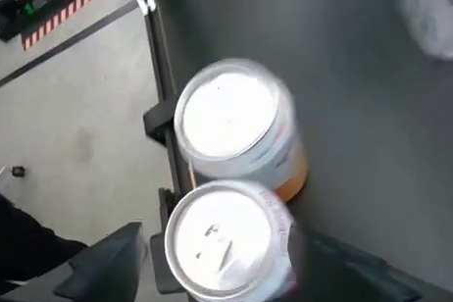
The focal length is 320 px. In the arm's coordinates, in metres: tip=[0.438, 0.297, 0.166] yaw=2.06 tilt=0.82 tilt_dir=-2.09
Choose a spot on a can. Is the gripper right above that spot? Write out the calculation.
Can: at (230, 226)
Going straight down, the gripper lands at: (256, 243)
Offset right in the image ≈ -0.011 m
Offset up in the image ≈ 0.009 m
Image right, in the arm's axes = (cos(yaw), sin(yaw)) = (cos(2.06), sin(2.06)) = (-0.470, 0.883)
Image up, in the arm's axes = (-sin(yaw), cos(yaw)) = (-0.883, -0.470)
Move = offset right × image right + offset up × image up = -0.011 × (-0.470, 0.883) + 0.009 × (-0.883, -0.470) = (-0.003, -0.014) m
Target = tip + move = (0.438, 0.297) + (-0.003, -0.014) = (0.435, 0.283) m
Distance to move = √((-0.003)² + (-0.014)²) = 0.014 m
Lined up (within 0.02 m)? 0.014 < 0.02, so yes
